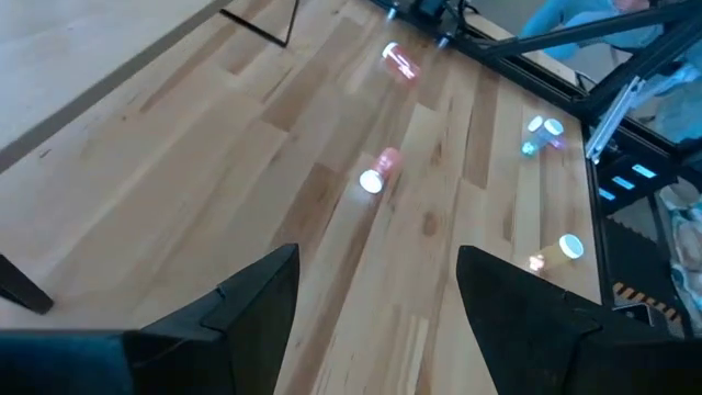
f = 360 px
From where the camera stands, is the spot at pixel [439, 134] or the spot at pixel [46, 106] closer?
the spot at pixel [46, 106]
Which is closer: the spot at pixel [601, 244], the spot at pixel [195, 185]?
the spot at pixel [195, 185]
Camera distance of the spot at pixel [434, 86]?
0.567 metres
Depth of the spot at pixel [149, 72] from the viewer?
0.389 metres
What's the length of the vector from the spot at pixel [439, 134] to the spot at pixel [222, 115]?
0.291 metres
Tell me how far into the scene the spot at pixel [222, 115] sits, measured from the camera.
0.393 metres
